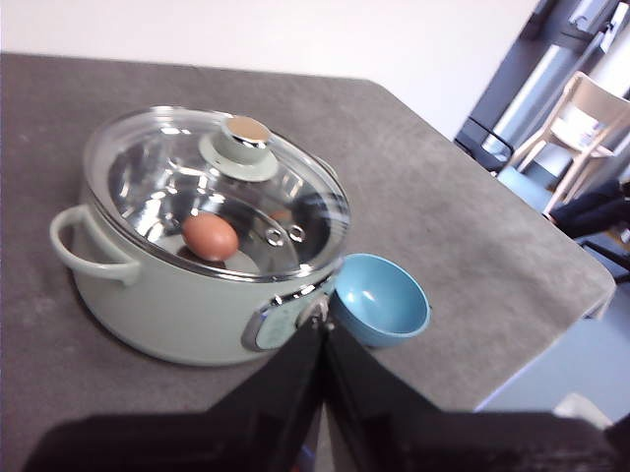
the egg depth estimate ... 16.9in
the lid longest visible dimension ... 9.4in
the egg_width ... 2.2in
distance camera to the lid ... 17.6in
